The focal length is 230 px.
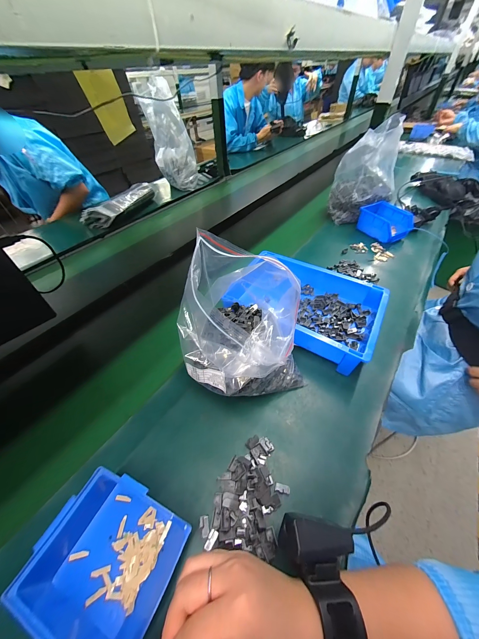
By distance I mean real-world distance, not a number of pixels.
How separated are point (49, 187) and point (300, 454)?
4.465 feet

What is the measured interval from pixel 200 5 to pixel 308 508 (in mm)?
573

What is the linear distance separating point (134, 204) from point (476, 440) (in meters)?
1.800

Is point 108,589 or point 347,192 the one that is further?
point 347,192

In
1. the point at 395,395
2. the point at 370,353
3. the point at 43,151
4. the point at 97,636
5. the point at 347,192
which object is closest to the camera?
the point at 97,636

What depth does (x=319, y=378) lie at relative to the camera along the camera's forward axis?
0.446 meters

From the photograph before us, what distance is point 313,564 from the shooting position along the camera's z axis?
209 millimetres

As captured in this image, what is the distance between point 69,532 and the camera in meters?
0.286

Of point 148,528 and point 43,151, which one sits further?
point 43,151

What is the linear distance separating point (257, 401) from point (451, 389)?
0.510m

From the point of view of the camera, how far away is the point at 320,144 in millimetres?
1937

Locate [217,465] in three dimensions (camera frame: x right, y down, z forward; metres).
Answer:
(-0.032, 0.215, 0.341)

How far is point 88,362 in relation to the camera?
592 millimetres

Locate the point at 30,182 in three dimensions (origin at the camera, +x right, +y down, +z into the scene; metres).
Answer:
(-0.870, -0.570, 0.964)

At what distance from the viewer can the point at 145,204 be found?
1008 mm

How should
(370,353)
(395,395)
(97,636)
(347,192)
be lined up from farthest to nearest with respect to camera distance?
(347,192)
(395,395)
(370,353)
(97,636)

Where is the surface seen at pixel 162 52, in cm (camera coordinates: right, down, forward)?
(-6.9, -23.7, 20.6)

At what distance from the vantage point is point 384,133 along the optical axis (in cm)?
73.5

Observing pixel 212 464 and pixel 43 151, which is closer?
pixel 212 464

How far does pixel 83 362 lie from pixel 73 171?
0.906 metres

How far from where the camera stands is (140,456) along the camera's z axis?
1.163 ft

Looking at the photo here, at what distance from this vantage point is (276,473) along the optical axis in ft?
1.107

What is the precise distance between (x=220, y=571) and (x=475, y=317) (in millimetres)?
660
